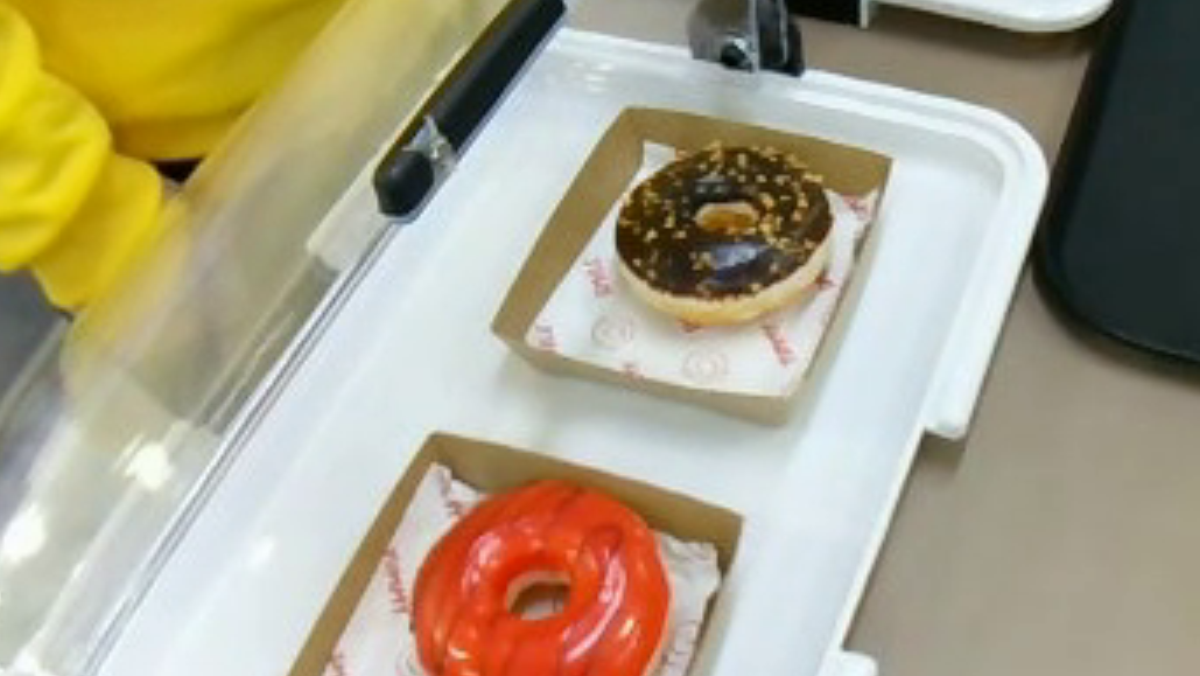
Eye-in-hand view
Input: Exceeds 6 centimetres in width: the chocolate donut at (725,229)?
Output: Yes.
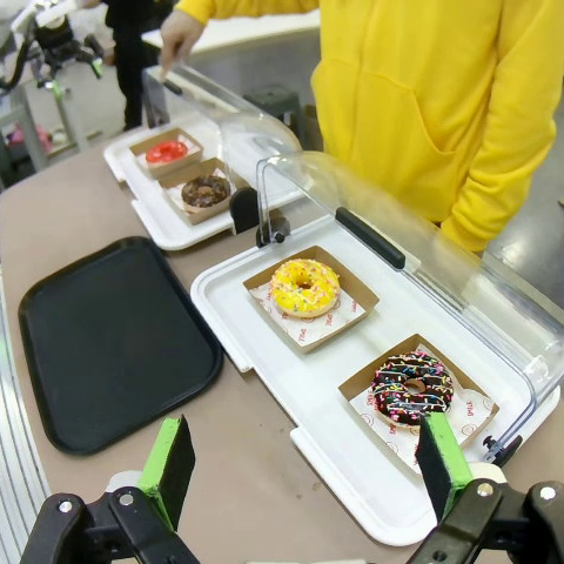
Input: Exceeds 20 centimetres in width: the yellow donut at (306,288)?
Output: No.
